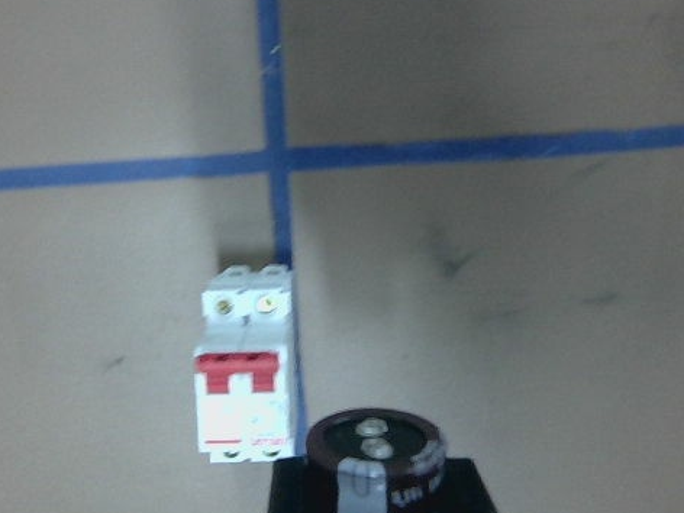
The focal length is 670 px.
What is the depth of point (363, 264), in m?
0.32
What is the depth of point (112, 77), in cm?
29.7
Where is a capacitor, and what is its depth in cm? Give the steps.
Position in the image: (376, 460)
Opposite edges: (305, 506), (439, 506)
Size in the image = 439 - 305 = 134 px
True size ≈ 2.8 cm
Distance from the camera = focal length * true size / size in the image = 670 * 2.8 / 134 = 14.0 cm
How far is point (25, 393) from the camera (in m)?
0.33
